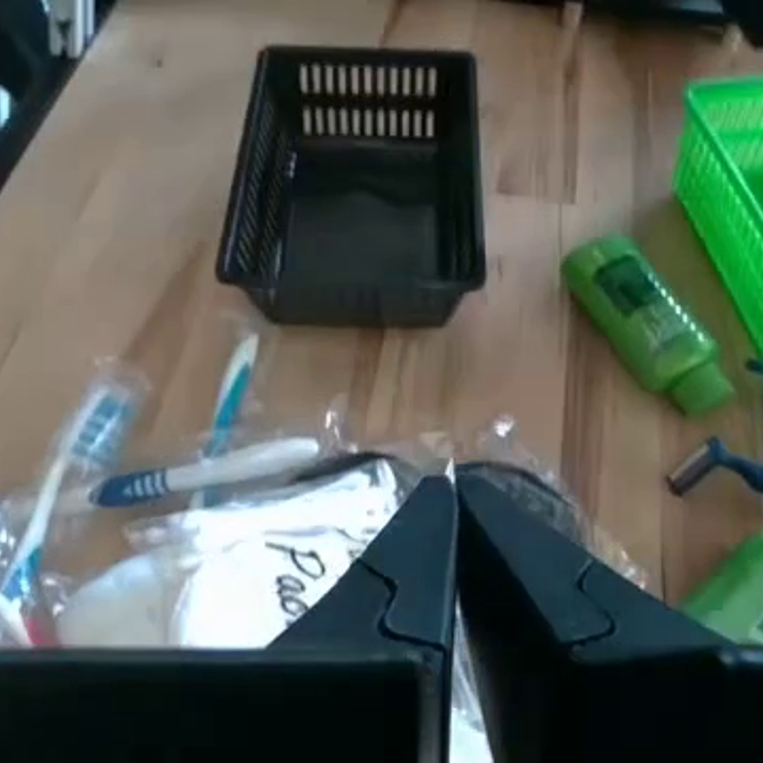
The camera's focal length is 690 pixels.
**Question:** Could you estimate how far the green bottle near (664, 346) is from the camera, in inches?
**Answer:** 11.9 inches from the camera.

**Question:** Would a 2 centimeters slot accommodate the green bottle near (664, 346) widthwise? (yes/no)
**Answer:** No.

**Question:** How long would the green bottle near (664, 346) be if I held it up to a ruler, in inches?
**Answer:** Approximately 3.7 inches.

